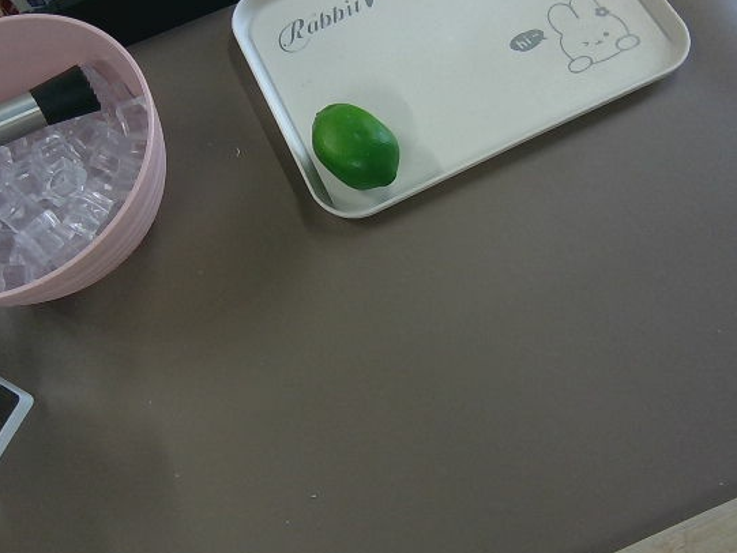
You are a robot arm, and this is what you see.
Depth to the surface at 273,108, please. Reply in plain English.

The camera is 48.0 cm from the surface at 273,108.

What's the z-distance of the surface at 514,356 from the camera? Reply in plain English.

The depth is 41.8 cm.

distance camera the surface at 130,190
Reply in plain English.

About 40.5 cm.

